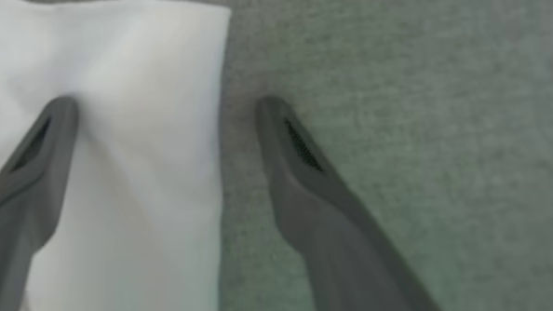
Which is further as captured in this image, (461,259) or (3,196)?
(461,259)

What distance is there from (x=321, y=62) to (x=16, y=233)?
0.063m

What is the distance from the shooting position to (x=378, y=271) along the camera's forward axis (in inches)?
2.88

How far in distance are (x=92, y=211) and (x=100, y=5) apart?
0.045m

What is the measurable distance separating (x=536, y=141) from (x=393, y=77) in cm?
2.9

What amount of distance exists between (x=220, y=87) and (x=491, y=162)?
0.054 meters

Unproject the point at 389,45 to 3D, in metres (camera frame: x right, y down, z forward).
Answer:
(0.021, -0.021, 0.092)

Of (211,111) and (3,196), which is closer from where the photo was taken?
(3,196)

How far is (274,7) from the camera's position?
0.289ft

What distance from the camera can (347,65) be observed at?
92 millimetres

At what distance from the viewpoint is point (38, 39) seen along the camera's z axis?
83mm

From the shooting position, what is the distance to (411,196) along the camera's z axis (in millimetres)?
99

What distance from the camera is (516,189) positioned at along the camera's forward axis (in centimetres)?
10.1

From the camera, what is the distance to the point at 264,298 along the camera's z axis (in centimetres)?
10.3

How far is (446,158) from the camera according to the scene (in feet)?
0.322

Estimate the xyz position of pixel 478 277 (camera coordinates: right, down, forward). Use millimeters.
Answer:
(38, 23, 104)

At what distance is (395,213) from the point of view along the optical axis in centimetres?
10.0

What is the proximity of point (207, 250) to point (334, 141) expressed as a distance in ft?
0.113

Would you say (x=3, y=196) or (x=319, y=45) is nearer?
(x=3, y=196)

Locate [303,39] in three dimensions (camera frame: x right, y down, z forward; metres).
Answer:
(0.005, -0.023, 0.090)
